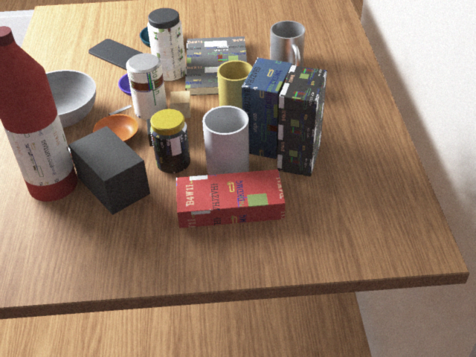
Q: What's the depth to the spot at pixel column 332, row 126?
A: 116.8 centimeters
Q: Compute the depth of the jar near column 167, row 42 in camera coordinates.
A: 121.8 centimeters
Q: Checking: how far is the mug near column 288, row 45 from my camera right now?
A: 124.6 centimeters
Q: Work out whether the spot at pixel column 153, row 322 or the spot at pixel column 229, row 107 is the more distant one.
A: the spot at pixel column 153, row 322
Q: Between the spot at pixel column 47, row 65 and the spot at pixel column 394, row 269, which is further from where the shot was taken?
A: the spot at pixel column 47, row 65
